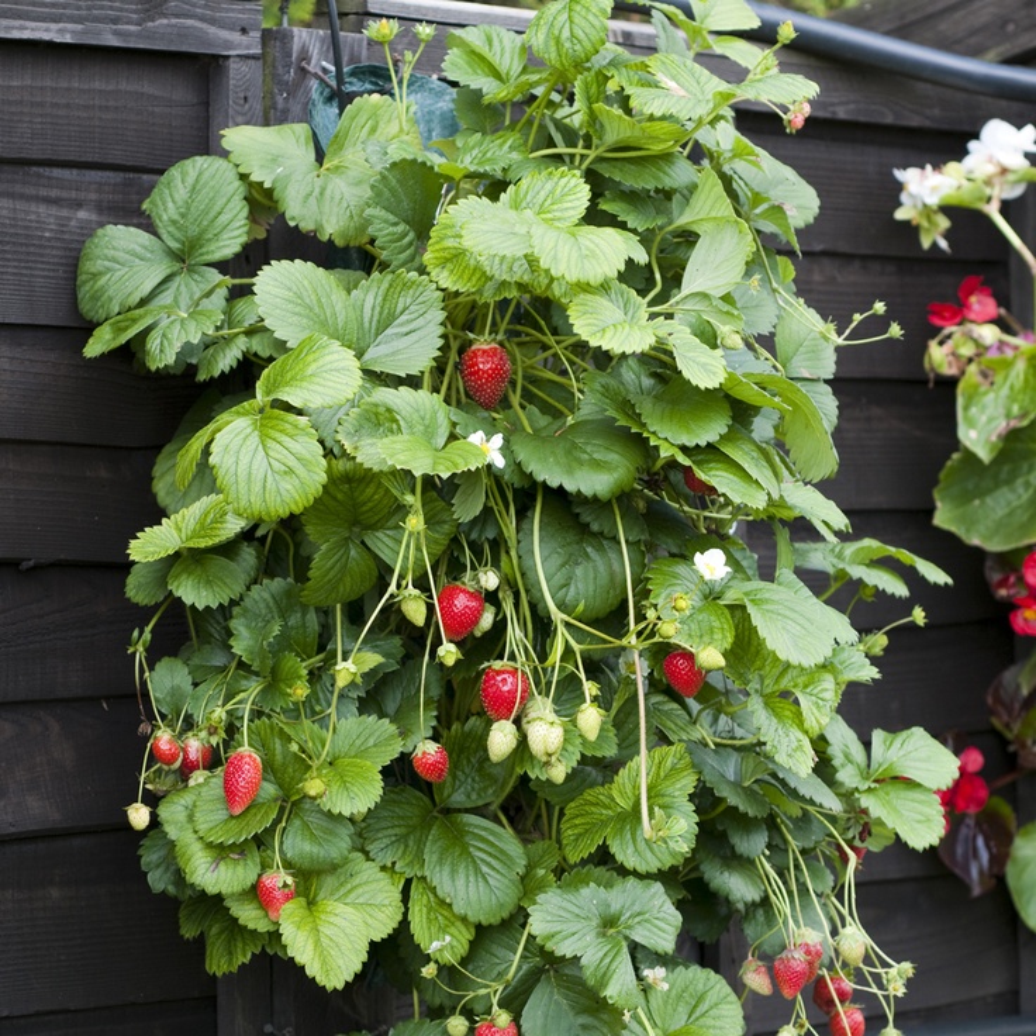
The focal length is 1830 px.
(1) From this photo, how wide is the green leaf located at <607, 931>?
A: 3.5 centimetres B: 6.7 centimetres
Solution: B
(2) Let's figure out how wide the ripe red strawberry located at <486, 373> is.
Solution: 2.4 centimetres.
(3) what is distance of the ripe red strawberry located at <486, 373> to the camera
A: 47.8 centimetres B: 160.8 centimetres C: 87.7 centimetres
Solution: C
(4) Find the distance between the green leaf located at <607, 931> and the camera.
A: 51.0 centimetres B: 83.5 centimetres
Solution: B
